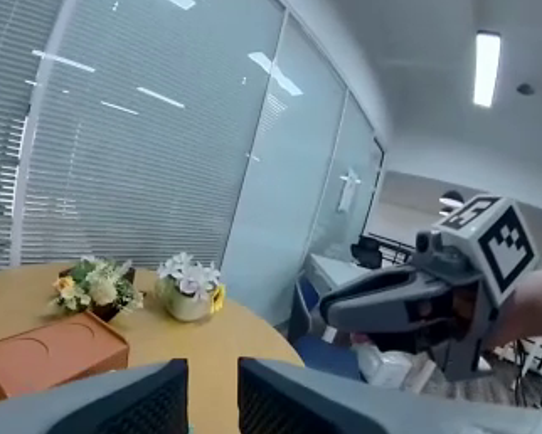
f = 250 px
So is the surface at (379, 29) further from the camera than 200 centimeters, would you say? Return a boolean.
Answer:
true
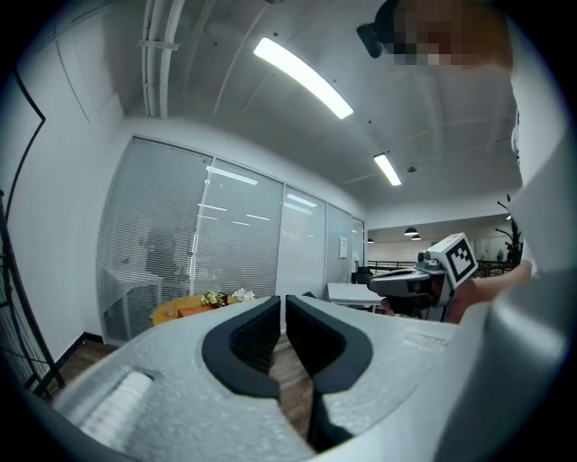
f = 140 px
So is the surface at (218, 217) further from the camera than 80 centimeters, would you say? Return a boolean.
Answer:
true
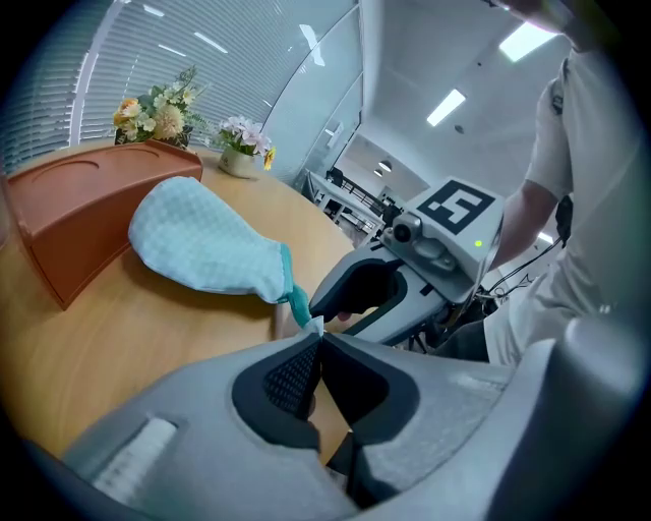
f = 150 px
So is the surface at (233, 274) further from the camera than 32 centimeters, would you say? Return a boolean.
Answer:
false
